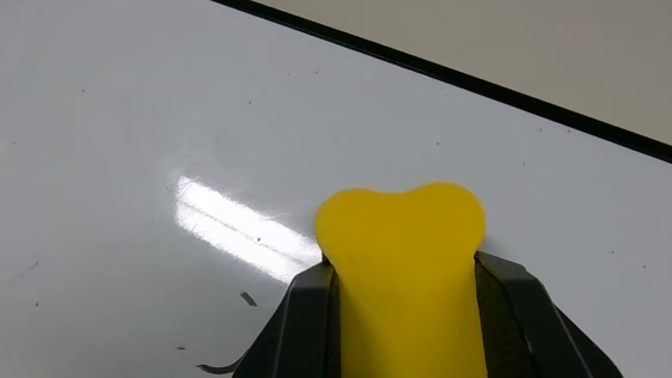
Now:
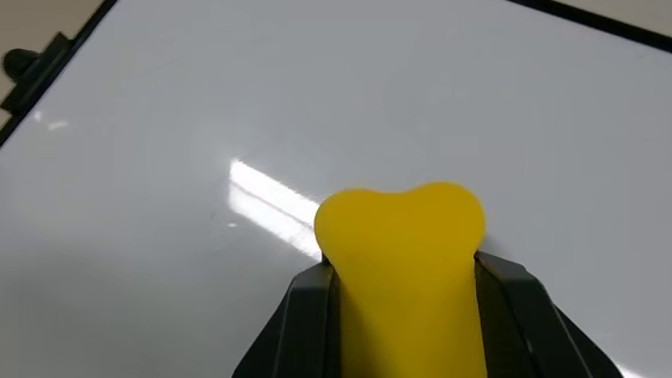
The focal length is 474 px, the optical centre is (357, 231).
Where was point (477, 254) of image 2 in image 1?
on the gripper
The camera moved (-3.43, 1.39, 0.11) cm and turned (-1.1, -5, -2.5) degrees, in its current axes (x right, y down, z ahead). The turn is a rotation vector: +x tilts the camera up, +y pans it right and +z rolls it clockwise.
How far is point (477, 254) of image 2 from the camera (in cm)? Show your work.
Match in image 1: it moves with the camera, so can't triangulate
Depth by eye ≈ 9.9 cm
